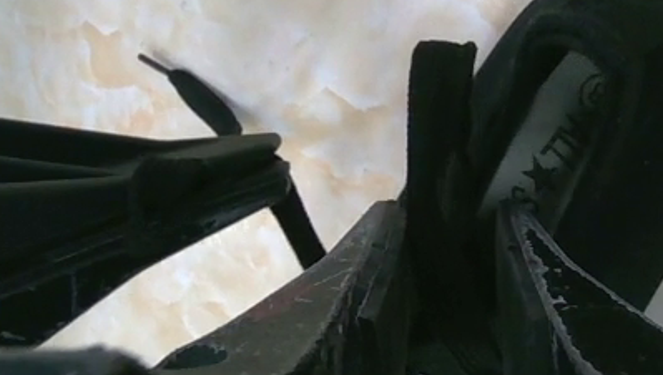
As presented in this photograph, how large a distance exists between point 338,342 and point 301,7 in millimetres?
184

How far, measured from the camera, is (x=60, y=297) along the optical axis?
15.2 centimetres

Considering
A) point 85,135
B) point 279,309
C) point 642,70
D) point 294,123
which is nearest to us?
point 279,309

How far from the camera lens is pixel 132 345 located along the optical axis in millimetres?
394

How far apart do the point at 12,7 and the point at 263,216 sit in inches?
7.59

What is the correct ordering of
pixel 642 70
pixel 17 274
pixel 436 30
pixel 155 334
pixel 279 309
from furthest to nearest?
pixel 155 334, pixel 436 30, pixel 17 274, pixel 642 70, pixel 279 309

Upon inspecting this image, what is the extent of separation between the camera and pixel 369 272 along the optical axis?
0.342 feet

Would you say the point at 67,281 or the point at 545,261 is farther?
the point at 67,281

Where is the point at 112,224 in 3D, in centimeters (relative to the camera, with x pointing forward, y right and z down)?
(15.4, -4.2, 0.7)

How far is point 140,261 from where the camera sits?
160 millimetres

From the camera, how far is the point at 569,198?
138mm

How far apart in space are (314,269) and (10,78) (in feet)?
1.148

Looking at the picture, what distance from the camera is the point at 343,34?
0.780 ft

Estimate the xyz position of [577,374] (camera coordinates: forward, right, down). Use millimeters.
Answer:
(65, 22, 17)

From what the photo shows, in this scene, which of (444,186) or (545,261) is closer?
(545,261)

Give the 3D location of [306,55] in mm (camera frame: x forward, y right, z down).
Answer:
(252, -8, -46)

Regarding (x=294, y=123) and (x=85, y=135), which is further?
(x=294, y=123)

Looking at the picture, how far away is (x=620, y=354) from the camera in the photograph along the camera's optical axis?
0.071 meters

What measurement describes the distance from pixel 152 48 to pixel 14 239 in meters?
0.184

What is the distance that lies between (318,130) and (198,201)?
9.7 centimetres

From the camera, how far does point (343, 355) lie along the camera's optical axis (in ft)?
0.265

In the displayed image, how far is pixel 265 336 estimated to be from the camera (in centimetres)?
8.2

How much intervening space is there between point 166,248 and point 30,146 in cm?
4.6
